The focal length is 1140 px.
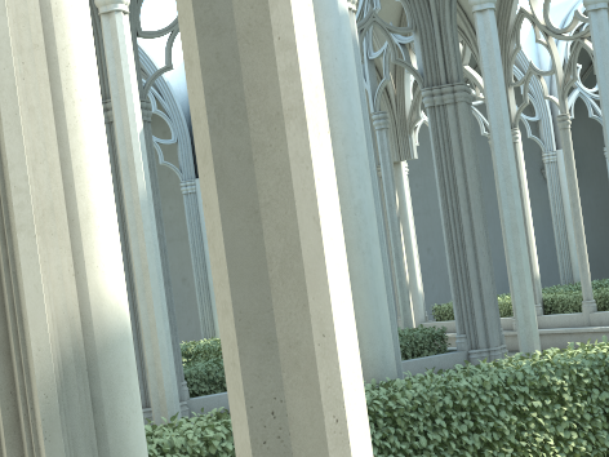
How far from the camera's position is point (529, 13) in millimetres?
20644

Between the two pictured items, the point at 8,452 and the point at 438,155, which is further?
the point at 438,155

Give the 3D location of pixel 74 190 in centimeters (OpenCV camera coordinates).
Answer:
(-62, -10, 306)

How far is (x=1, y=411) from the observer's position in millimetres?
2776

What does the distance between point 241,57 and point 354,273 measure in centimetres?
714

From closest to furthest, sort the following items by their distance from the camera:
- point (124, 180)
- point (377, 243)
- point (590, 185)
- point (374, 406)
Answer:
point (374, 406) < point (124, 180) < point (377, 243) < point (590, 185)

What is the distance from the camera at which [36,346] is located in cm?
276

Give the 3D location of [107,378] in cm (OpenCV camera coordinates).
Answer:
(-53, 40, 304)

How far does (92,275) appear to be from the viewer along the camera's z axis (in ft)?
10.0

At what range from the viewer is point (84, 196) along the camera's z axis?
3069mm

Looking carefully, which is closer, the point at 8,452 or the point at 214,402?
the point at 8,452

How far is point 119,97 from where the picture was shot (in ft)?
26.8

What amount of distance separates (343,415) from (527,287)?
834 centimetres

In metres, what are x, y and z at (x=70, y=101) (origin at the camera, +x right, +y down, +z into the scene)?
(-0.63, -0.34, 3.08)

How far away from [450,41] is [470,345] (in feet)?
13.1

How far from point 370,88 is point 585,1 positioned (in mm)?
6479

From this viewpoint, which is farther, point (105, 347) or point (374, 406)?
point (374, 406)

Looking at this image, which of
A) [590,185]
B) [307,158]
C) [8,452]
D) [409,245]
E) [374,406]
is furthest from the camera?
[590,185]

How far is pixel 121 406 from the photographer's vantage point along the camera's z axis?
3063mm

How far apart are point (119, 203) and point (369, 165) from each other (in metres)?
4.65

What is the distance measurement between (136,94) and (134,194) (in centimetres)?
73

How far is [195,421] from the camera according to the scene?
25.0ft

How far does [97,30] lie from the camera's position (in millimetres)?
13008
